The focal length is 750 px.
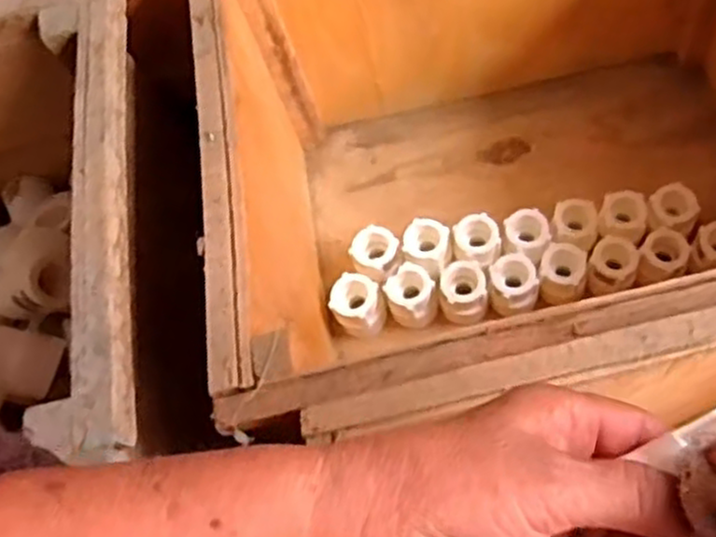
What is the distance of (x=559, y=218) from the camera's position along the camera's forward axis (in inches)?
23.81

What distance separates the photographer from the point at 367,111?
72.5 cm

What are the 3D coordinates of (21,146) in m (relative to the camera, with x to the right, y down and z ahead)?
(-0.252, -0.097, 0.619)

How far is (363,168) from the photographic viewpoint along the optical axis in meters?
0.707

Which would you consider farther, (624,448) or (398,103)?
(398,103)

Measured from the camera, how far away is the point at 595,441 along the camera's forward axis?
0.850 ft

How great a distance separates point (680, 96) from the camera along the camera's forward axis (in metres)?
0.669

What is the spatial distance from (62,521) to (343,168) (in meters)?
0.522

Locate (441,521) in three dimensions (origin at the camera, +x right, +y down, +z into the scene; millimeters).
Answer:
(25, 70, 214)

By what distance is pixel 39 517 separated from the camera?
0.716ft

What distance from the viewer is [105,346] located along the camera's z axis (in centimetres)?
39.2

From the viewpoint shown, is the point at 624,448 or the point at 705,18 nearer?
the point at 624,448

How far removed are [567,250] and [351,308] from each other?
0.591 feet

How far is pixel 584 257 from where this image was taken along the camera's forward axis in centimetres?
58.8

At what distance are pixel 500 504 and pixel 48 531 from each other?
12.0cm

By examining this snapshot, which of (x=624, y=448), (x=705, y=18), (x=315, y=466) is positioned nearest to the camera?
(x=315, y=466)

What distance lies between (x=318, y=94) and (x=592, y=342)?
16.26 inches

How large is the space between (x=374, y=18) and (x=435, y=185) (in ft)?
0.538

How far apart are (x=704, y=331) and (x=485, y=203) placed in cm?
34.9

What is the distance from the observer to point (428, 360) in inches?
14.27

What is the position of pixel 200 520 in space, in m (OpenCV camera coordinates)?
(-0.040, 0.067, 0.218)

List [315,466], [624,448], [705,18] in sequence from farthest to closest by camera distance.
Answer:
[705,18] > [624,448] > [315,466]
